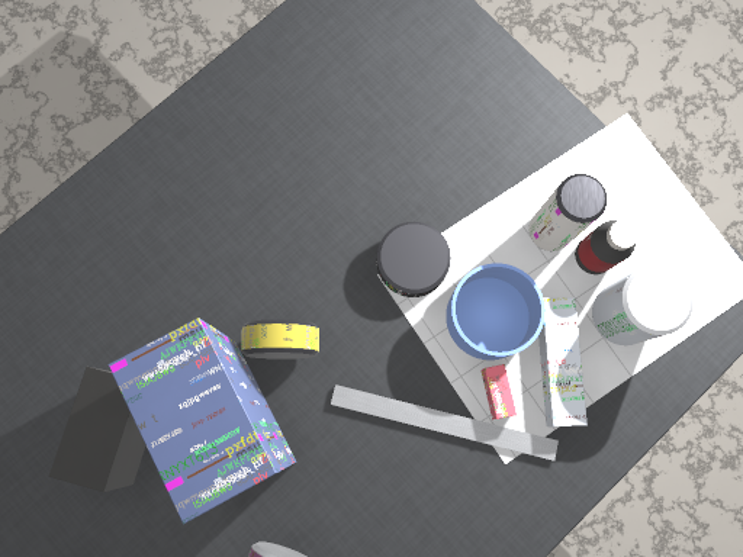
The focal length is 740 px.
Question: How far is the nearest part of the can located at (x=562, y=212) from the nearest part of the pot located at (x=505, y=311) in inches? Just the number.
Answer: 2

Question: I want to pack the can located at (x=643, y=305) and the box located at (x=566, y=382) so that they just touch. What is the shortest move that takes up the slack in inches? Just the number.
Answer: 1

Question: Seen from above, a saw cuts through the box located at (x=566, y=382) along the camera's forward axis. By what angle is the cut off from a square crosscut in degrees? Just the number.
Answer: 88

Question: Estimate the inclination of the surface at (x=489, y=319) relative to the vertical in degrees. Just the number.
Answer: 90

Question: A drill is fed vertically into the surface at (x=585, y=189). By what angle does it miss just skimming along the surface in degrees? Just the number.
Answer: 90

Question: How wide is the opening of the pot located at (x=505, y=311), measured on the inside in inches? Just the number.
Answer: 4

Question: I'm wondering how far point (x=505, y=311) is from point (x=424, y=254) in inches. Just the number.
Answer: 5

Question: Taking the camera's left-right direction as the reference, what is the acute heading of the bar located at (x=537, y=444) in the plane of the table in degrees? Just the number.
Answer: 14

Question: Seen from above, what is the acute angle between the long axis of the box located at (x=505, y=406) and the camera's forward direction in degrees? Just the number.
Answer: 15

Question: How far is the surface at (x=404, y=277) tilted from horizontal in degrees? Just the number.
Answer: 1

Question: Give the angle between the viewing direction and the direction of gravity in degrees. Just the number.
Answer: 11

